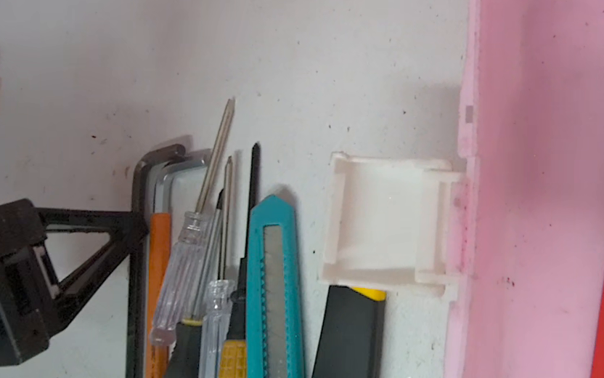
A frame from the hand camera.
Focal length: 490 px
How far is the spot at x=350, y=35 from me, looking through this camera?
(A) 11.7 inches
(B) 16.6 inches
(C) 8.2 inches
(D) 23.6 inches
A
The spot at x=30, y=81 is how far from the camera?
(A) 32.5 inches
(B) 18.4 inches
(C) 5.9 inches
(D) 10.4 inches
B
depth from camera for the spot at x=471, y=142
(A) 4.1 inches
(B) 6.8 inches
B
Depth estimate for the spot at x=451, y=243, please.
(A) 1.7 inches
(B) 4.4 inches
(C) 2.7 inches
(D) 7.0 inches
D
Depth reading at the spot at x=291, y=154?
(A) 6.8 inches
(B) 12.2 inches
B
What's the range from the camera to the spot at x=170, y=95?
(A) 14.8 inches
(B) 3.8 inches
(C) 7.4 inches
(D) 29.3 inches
A
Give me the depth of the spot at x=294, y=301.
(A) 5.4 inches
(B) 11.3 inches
B
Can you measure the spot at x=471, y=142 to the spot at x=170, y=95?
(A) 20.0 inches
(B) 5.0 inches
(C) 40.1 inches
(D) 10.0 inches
D
